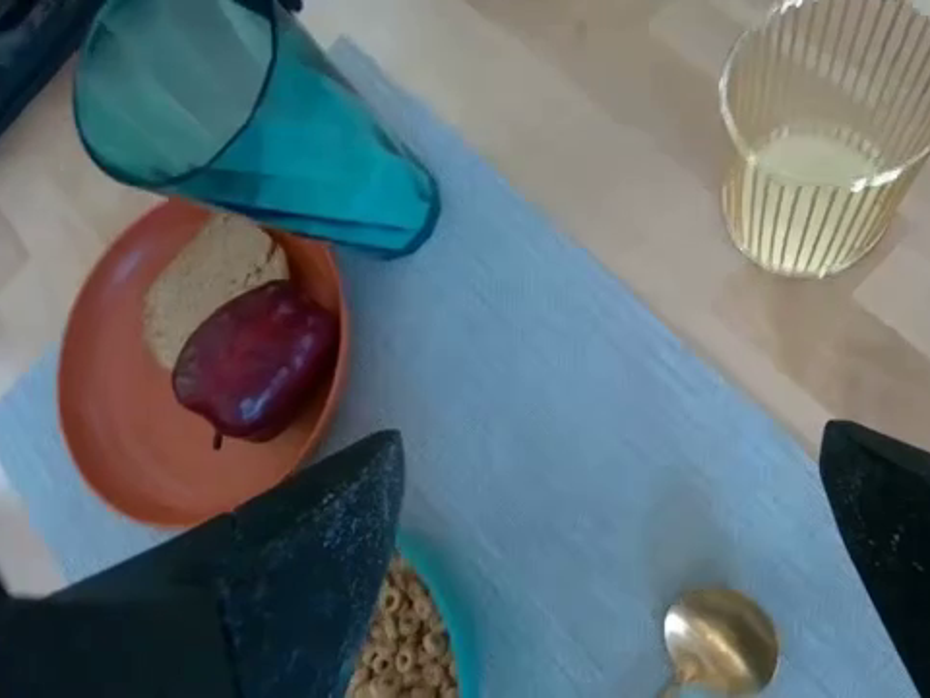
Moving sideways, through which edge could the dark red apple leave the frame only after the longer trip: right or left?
right
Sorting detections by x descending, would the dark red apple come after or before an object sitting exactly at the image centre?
after
